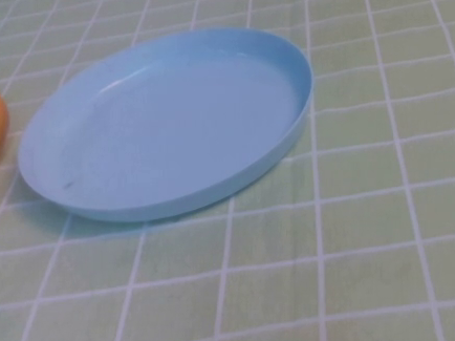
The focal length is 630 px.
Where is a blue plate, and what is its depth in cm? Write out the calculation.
Pixel: (170, 123)
Edges: (20, 174), (312, 81)
Apparent size = sqrt((312 - 20)**2 + (174 - 81)**2) = 306 px
Real size ~ 18.0 cm
Depth = focal length * real size / apparent size = 630 * 18.0 / 306 = 37.1 cm
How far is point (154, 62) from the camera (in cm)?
45.7
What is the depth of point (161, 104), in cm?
42.1
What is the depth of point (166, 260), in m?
0.315
